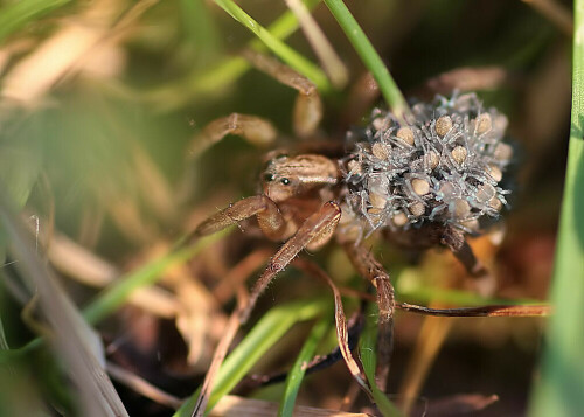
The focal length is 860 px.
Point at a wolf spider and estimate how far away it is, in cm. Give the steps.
Location: (370, 186)
Edge pixels: (195, 231), (500, 179)
Size in pixels = sqrt((500 - 195)^2 + (231 - 179)^2) = 309 px
True size ≈ 1.5 cm
Distance = focal length * true size / size in pixels = 860 * 1.5 / 309 = 4.2 cm
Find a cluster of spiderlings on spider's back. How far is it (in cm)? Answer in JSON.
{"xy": [430, 166], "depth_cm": 3.9}
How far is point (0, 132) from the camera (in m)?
0.043
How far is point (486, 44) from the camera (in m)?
0.051
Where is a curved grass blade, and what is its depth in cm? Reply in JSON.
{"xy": [257, 347], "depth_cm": 4.0}
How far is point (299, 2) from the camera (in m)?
0.043
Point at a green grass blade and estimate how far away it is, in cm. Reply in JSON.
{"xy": [144, 278], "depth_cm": 4.4}
